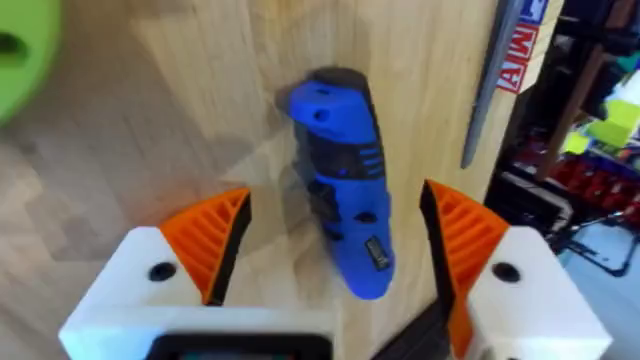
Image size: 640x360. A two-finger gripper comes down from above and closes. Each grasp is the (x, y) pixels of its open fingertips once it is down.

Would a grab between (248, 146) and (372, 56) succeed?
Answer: No

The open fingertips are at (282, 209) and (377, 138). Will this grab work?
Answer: Yes

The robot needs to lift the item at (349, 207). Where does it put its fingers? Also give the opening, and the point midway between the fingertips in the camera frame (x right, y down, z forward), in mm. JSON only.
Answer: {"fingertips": [[303, 248], [388, 170]], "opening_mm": 81, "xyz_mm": [16, 22, 246]}

